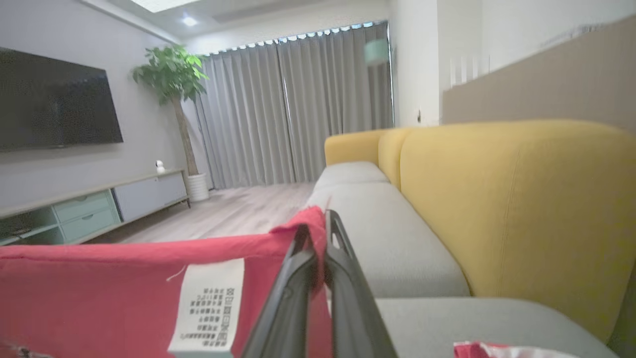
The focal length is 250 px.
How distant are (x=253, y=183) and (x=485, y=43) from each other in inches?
133.56

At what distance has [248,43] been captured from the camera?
3457 mm

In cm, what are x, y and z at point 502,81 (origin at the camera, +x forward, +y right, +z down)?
(94.9, 73.1, -46.6)

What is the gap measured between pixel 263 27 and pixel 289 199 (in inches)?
97.89

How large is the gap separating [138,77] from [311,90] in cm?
212.8

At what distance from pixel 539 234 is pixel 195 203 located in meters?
3.492

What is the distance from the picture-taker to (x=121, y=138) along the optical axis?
241.9cm

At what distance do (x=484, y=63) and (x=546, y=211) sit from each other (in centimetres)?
148.0

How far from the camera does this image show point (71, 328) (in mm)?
116

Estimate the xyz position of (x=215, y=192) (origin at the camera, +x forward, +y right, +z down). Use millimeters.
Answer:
(3803, -1596, -95)

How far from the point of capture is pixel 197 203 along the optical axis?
3.260 m

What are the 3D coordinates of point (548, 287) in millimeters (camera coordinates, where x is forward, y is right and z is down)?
(503, 493, 190)

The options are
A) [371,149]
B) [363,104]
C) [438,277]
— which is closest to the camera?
[438,277]

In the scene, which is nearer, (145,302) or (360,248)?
(145,302)

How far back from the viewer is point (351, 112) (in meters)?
3.543

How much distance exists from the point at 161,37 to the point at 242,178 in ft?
7.144

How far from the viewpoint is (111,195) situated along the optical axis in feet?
6.679

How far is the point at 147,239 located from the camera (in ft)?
6.871

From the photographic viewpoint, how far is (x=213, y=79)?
3685 millimetres

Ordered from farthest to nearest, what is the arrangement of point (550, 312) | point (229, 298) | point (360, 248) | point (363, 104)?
1. point (363, 104)
2. point (360, 248)
3. point (550, 312)
4. point (229, 298)

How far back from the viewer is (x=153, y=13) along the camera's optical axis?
284.9 cm

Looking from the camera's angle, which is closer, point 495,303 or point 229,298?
point 229,298
